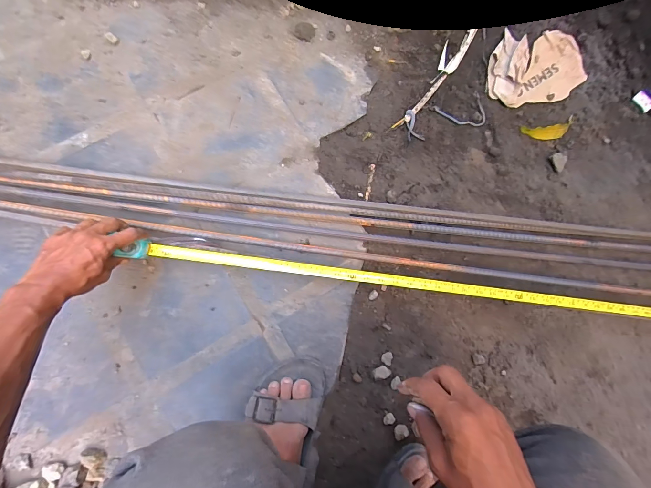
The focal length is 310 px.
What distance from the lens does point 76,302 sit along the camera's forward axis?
1.708 feet

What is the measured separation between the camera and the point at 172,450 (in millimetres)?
174

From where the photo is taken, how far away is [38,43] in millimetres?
575

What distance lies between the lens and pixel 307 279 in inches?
21.66

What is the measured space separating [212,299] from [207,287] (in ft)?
0.070

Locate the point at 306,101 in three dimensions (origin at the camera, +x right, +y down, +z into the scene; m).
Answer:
(-0.037, -0.273, 0.595)

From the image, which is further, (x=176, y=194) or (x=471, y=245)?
(x=471, y=245)

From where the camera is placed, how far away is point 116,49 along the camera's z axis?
1.909 feet

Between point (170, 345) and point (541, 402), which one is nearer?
point (170, 345)

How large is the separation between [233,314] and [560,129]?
0.738 meters

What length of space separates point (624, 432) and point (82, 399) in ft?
3.154

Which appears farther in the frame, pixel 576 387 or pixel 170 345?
pixel 576 387

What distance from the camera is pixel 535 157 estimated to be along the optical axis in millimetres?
646

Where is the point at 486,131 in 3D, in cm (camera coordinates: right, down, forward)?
(32.6, -22.8, 63.3)

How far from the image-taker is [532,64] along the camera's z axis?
65.2cm

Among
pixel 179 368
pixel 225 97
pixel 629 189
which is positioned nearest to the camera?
pixel 179 368

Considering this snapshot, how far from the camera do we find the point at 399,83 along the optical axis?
607 mm

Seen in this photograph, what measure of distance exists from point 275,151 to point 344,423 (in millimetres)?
508

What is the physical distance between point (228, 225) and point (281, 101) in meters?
0.257

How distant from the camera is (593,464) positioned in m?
0.270

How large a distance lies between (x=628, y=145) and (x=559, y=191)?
0.675 feet

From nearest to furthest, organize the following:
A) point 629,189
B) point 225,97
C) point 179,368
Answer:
point 179,368 < point 225,97 < point 629,189

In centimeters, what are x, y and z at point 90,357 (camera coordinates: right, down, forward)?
(-38.6, 18.7, 51.1)
